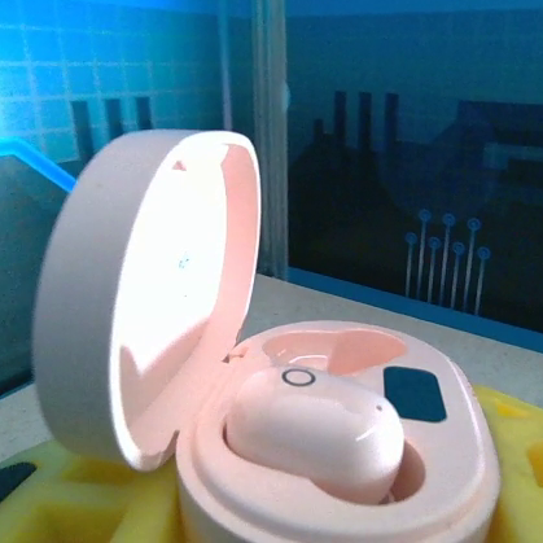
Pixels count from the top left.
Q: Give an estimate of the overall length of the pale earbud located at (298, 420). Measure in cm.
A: 2
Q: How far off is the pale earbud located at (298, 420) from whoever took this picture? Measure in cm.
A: 6
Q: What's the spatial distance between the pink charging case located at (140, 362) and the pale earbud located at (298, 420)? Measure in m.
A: 0.02
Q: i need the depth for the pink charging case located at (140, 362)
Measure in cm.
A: 6
